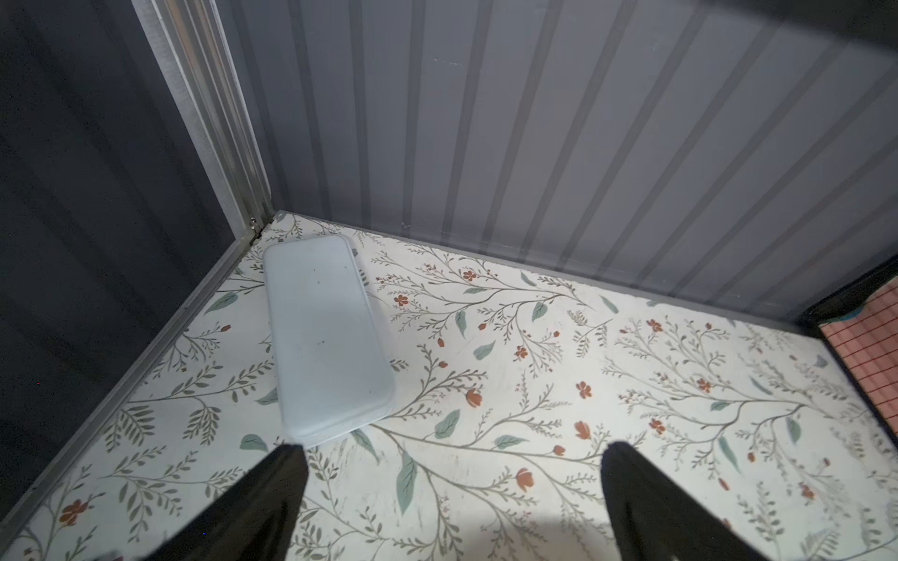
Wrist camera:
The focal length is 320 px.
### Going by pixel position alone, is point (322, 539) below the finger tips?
Yes

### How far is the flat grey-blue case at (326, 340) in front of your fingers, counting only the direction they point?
16.1 centimeters

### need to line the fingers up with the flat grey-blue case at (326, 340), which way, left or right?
Left

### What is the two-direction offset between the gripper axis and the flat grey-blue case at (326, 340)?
Left by 10.6 centimeters and down by 8.0 centimeters

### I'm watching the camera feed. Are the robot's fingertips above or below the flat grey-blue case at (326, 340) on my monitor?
Below

